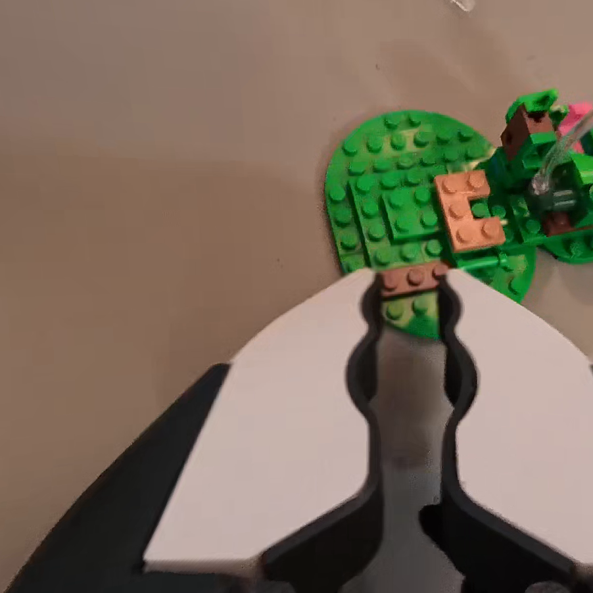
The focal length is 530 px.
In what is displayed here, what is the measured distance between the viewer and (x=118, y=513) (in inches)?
2.97

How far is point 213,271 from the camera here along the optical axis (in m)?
0.163

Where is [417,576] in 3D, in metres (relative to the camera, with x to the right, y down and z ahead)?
(0.033, 0.074, 0.135)

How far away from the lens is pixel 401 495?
14.1 cm

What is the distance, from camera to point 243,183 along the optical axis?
17.2 centimetres

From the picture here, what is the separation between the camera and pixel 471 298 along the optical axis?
108mm

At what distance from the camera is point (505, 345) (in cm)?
9.3

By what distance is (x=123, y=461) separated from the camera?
84mm

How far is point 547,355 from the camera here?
89mm

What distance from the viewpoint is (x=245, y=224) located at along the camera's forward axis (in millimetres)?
167
